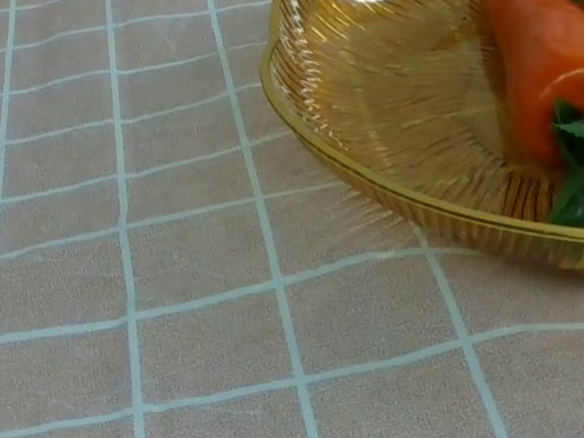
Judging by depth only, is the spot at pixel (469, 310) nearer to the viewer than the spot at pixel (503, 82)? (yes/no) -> yes
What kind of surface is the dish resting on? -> It is resting on a flat surface covered with a checked cloth.
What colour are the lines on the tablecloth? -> Pale blue-green
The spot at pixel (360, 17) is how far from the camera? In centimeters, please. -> approx. 42 cm
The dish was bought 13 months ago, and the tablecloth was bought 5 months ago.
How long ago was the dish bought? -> The dish was bought 13 months ago.
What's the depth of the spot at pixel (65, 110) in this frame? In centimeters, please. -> approx. 41 cm
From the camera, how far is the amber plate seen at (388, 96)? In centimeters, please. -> approx. 39 cm
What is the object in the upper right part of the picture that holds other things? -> It is a see-through dish with a ribbed pattern and a wavy rim.
